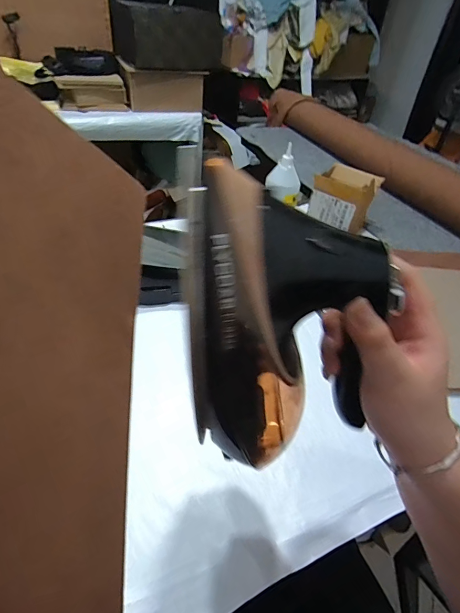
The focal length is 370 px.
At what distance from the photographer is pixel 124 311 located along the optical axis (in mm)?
263

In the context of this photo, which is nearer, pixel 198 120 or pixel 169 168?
pixel 198 120

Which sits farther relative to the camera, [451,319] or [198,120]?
[198,120]

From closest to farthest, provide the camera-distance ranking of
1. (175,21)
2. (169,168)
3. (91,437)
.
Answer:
(91,437)
(175,21)
(169,168)

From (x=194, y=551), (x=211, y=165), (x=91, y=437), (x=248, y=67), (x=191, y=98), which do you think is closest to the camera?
(x=211, y=165)

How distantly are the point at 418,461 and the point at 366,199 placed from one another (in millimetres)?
719

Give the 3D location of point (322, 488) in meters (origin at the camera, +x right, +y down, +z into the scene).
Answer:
(0.111, 0.220, 0.442)

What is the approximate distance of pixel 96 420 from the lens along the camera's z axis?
23.8 cm

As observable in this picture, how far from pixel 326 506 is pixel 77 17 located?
2.264 m

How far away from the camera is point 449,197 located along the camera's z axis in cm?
97.8

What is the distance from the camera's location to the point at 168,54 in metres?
1.456

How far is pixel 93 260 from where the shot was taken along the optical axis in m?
0.240

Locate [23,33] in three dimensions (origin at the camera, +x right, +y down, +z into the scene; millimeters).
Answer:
(-959, -1270, 1697)

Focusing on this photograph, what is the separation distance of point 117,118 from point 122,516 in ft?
5.251

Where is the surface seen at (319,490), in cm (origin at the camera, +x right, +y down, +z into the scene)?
(10.7, 22.1, 44.0)

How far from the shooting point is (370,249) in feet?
0.718

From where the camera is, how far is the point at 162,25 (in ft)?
4.543

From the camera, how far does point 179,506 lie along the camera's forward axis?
0.407m

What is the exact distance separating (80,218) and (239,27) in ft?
7.765

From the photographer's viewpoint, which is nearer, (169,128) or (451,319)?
(451,319)

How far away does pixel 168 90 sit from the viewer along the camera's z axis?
1.547 m

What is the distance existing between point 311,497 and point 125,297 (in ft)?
1.096

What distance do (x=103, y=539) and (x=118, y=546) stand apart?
0.052ft
